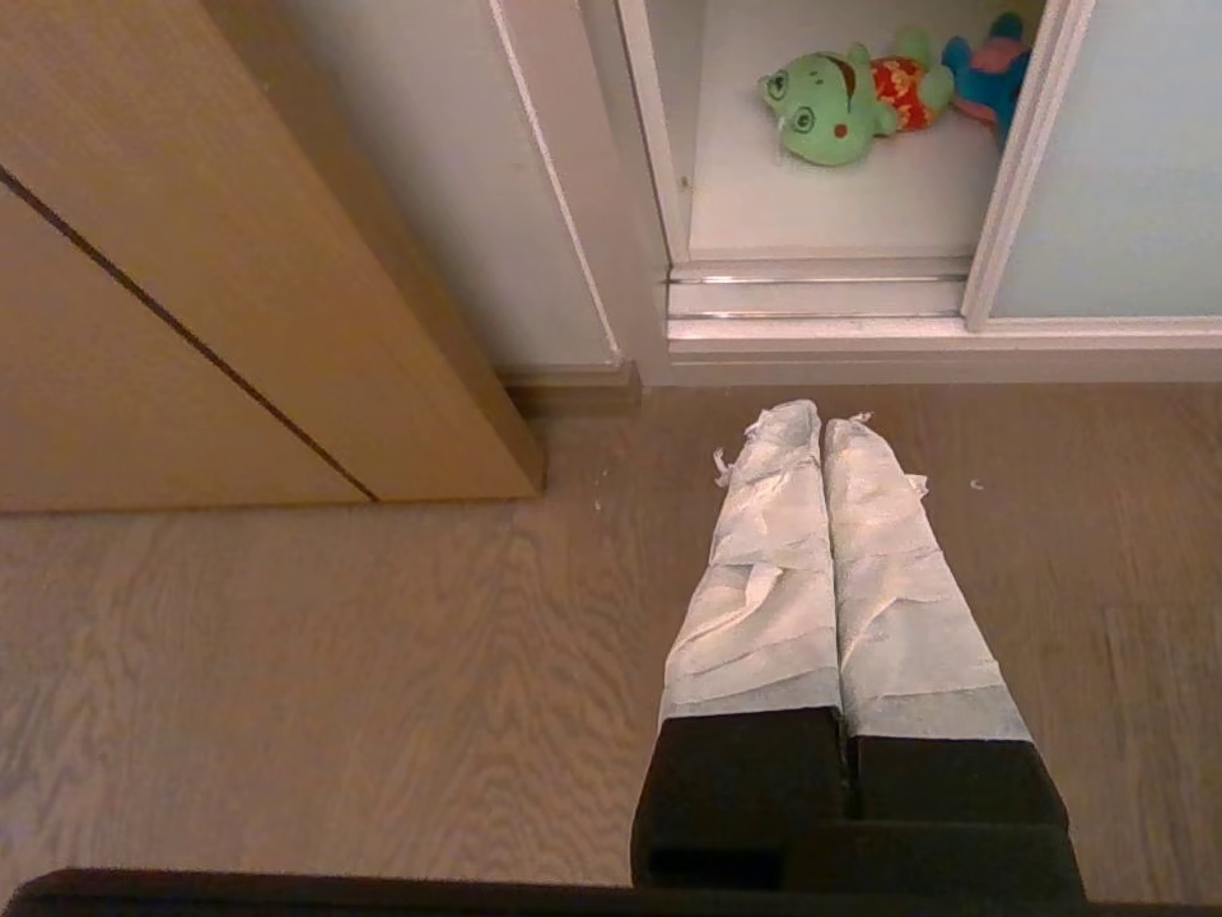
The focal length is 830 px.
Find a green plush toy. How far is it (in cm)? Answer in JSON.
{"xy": [843, 99], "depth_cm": 78.7}
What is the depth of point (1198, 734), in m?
0.674
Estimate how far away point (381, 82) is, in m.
0.495
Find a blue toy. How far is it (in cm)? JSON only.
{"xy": [990, 68], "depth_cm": 80.4}
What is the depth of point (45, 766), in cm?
73.0
